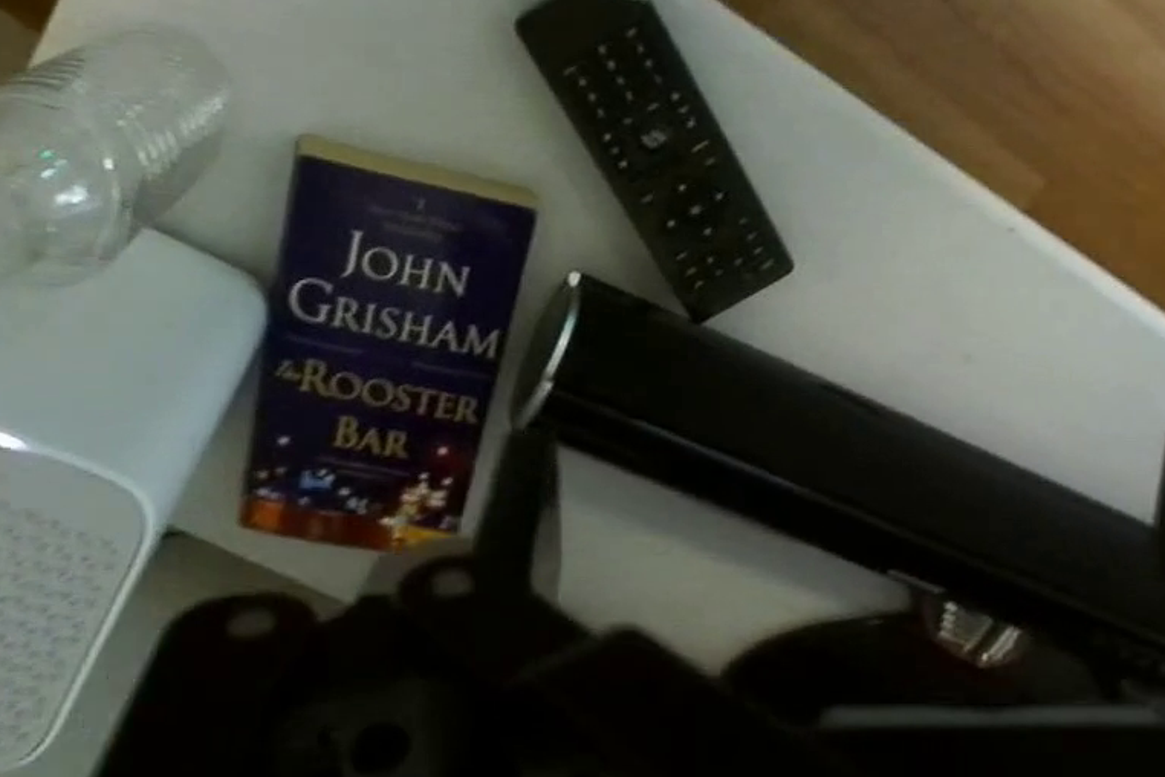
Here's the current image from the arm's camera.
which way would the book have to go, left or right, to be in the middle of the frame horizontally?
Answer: right
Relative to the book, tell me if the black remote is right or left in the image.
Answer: right
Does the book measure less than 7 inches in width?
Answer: yes
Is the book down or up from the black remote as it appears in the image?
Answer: down
